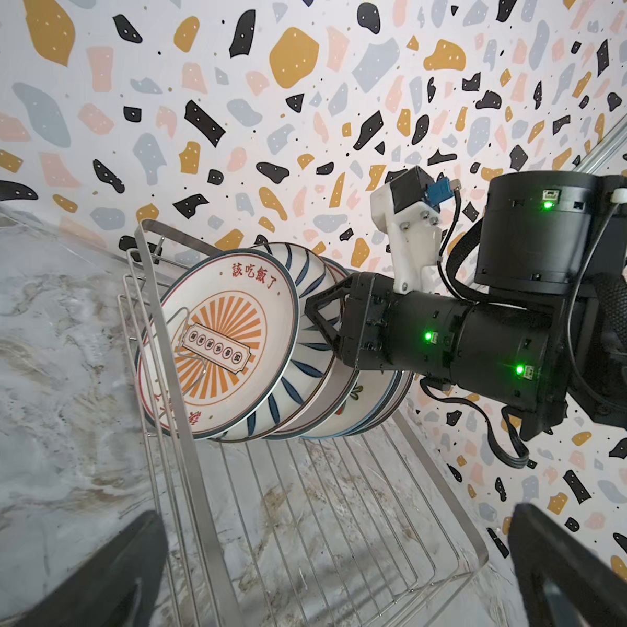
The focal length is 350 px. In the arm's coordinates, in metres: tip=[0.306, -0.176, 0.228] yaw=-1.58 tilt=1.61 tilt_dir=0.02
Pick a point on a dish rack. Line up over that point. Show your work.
Dish rack: pixel (316, 532)
Spot straight below the gripper: below the image
Offset right in the image ≈ 0.153 m
Offset up in the image ≈ 0.204 m
Image right, in the arm's axes = (cos(yaw), sin(yaw)) = (cos(-1.58), sin(-1.58)) = (-0.009, -1.000)
Image up, in the arm's axes = (-sin(yaw), cos(yaw)) = (1.000, -0.009)
Move = offset right · image right + offset up · image up = 0.153 · (-0.009, -1.000) + 0.204 · (1.000, -0.009) = (0.203, -0.155) m
Goal = tip + move = (0.306, -0.176) + (0.203, -0.155) = (0.509, -0.331) m
Distance to move = √(0.203² + (-0.155)²) = 0.255 m
Lined up already (within 0.02 m)? 0.255 ≥ 0.02, so no
